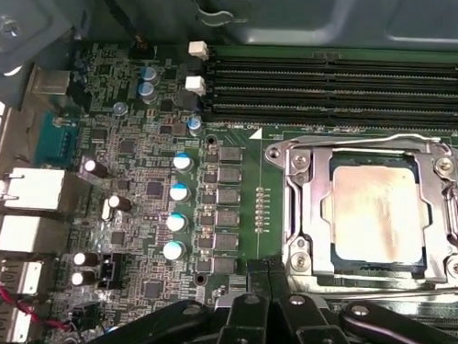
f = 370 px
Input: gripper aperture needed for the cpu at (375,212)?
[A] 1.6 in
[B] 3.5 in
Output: A
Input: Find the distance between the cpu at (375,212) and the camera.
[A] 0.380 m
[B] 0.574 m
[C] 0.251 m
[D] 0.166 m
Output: D
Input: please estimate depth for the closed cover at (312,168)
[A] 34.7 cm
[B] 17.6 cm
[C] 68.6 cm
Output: B
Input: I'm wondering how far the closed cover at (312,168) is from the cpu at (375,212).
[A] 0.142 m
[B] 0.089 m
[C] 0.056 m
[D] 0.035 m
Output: D
